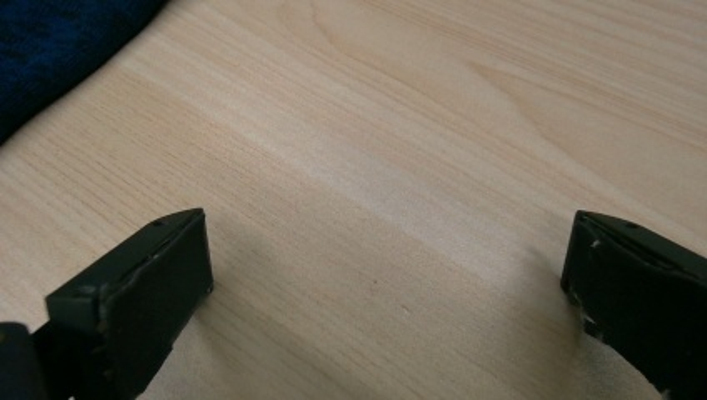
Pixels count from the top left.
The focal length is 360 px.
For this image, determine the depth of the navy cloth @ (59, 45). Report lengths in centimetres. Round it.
12
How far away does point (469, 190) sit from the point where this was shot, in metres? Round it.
0.11
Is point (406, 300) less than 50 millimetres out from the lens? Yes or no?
No.
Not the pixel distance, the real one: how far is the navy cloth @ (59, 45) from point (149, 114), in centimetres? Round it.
4
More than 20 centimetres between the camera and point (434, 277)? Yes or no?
No.
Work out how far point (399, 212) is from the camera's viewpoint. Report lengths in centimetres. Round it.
11
